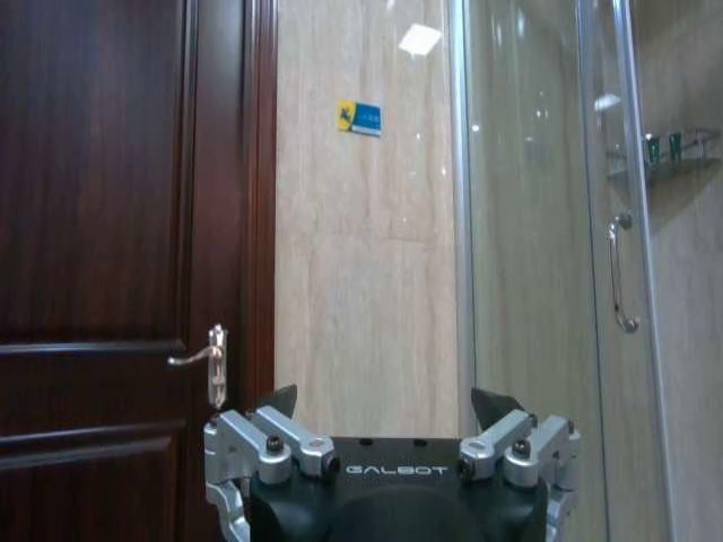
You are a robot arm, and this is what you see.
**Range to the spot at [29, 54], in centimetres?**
approximately 83.6 centimetres

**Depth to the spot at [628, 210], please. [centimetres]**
approximately 66.7 centimetres

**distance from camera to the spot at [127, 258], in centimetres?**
approximately 86.6 centimetres

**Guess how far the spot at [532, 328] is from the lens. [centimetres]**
approximately 84.5 centimetres

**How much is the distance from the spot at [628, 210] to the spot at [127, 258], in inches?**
approximately 41.9 inches

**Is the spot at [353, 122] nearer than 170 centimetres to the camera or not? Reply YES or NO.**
YES

